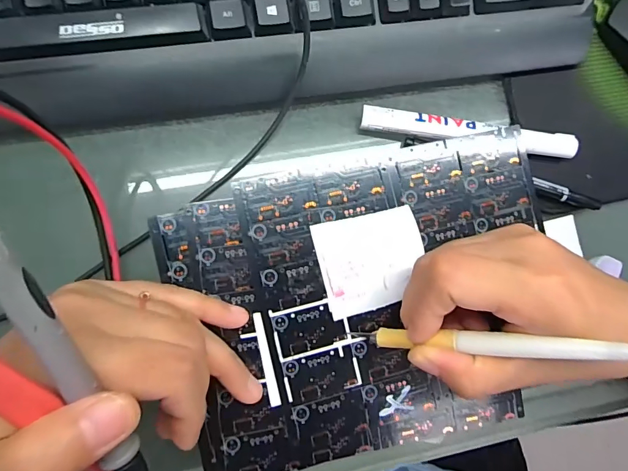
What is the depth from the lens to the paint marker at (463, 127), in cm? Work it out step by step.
Edges: (361, 116), (578, 148)
Real span across the view ≈ 14.3 cm
Span in the image = √((578 - 361)² + (148 - 116)²) = 219 px
Focal length ≈ 420 px
Depth = focal length · real span / span in the image = 420 · 14.3 / 219 = 27.4 cm
